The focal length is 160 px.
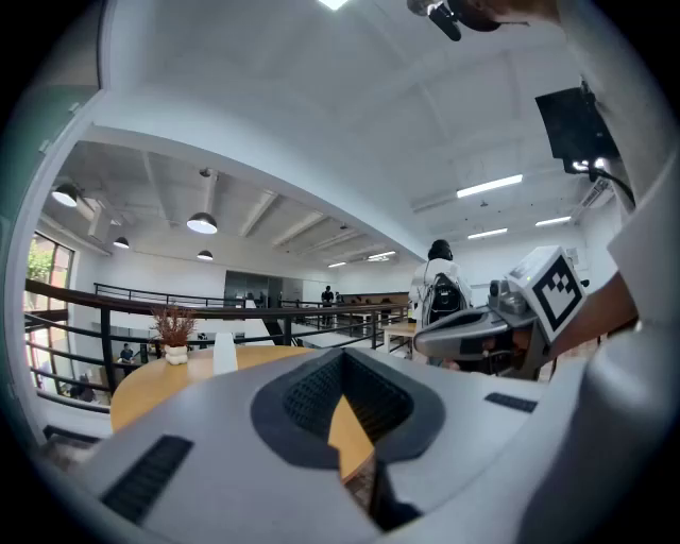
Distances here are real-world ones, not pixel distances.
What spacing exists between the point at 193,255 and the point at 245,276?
1944 millimetres

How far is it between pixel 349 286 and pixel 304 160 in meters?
5.232

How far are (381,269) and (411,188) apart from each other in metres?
3.389

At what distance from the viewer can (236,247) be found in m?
5.099

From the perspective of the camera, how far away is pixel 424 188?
9.711 ft

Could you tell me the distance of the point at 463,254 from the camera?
15.758 ft

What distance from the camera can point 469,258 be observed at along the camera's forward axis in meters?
4.656

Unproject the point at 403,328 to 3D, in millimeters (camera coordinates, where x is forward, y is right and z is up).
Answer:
(1504, 629, -582)

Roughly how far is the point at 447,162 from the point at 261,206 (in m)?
4.157

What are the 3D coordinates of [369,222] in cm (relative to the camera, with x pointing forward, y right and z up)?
(203.0, 37.1, 64.1)

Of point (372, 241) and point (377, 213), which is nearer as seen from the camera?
point (377, 213)

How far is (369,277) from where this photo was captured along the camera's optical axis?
19.910ft

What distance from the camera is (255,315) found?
0.963 meters

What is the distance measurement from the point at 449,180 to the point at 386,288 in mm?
4020

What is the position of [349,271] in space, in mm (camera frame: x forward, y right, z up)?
(6428, 329, -6)

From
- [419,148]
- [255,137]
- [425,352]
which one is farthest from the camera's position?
[419,148]

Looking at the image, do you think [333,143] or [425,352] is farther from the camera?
[333,143]

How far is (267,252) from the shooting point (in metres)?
5.893

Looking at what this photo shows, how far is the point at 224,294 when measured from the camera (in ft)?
15.708

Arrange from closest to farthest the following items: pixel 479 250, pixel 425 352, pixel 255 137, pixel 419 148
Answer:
1. pixel 425 352
2. pixel 255 137
3. pixel 419 148
4. pixel 479 250

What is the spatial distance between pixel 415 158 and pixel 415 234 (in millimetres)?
1706

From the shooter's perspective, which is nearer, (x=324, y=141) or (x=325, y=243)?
(x=324, y=141)

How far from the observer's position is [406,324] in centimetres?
171.9
